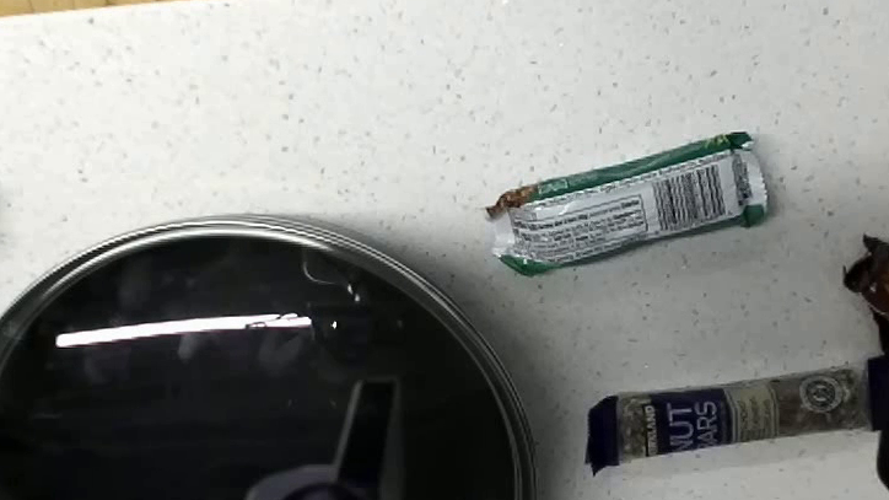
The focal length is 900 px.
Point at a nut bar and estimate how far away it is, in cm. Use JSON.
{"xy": [736, 413], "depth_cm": 46.1}
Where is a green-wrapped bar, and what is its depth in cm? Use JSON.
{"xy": [631, 210], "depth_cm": 42.3}
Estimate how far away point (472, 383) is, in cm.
46.8
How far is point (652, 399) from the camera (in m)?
0.47
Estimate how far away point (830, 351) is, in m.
0.47
